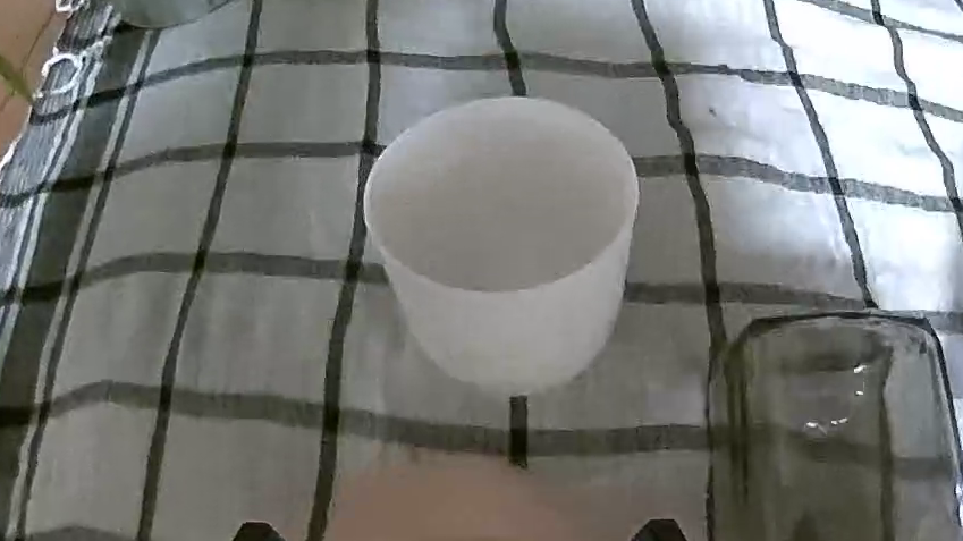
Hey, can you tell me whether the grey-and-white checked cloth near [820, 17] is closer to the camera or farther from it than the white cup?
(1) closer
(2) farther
2
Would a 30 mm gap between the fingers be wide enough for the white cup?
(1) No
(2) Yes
1
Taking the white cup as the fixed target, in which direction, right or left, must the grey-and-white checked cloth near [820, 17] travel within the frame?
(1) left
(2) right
1
